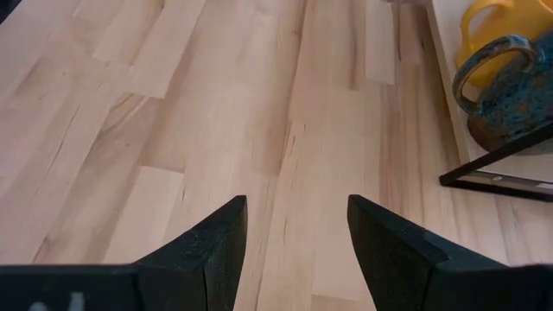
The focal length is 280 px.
Cropping away the lower part of the picture bit by bit, which of the handle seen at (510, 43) or the blue mug seen at (511, 111) is the last to remain?
The handle.
In a 1x2 grid whose cells are indexed by decreasing x, which cell contains the handle, column 1 or column 0?
Column 0.
If rows were numbered upward starting from the bottom edge, which of the handle or the blue mug seen at (511, 111) would be in a lower-numbered row?
The blue mug.
